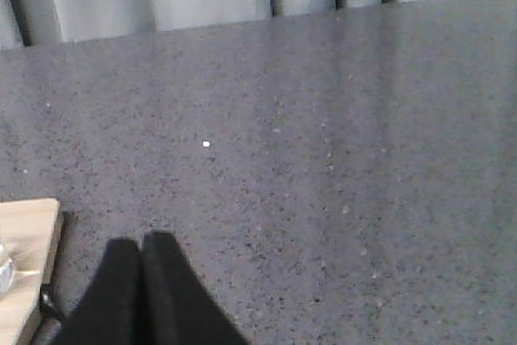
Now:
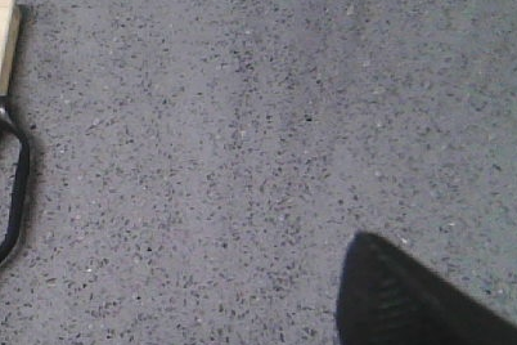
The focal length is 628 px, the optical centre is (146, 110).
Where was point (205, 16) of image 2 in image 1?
[221, 216]
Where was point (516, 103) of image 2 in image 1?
[499, 283]
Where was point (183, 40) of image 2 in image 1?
[203, 236]
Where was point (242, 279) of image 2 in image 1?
out of view
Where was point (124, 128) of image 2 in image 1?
hidden
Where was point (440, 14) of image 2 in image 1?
[423, 211]
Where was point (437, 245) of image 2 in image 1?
out of view
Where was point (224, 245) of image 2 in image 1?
out of view
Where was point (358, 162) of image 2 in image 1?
[364, 337]
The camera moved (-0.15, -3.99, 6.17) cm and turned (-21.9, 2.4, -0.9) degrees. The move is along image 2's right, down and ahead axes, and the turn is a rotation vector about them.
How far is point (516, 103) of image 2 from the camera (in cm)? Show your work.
Match in image 1: (499, 283)
Lens distortion: small
With the camera's turn undone = (499, 283) rotated by (21.9, -2.4, 0.9) degrees = (454, 42)
Disparity in x = 454 − 516 = -62 px
Pixels from centre = 454 − 146 = 308 px
Depth = (focal length × move right − pixels from centre × move ahead) / disparity = (628 × (-0.15) − 308 × 6.17) / (-62) = (-94.2 − 1900.36) / (-62) = -1994.56 / (-62) = 32.2 cm
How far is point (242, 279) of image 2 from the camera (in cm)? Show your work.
Match in image 1: out of view, so can't triangulate
Depth by eye ≈ 28.1 cm
